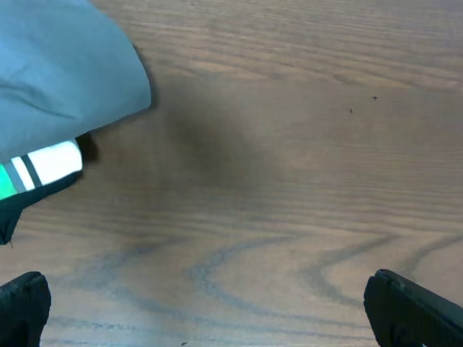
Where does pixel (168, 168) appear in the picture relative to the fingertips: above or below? above
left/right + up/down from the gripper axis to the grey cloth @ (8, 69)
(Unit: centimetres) left by 14.0 and up by 3.2
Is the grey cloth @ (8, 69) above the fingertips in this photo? yes
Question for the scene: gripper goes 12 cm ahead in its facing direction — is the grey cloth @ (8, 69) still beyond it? yes
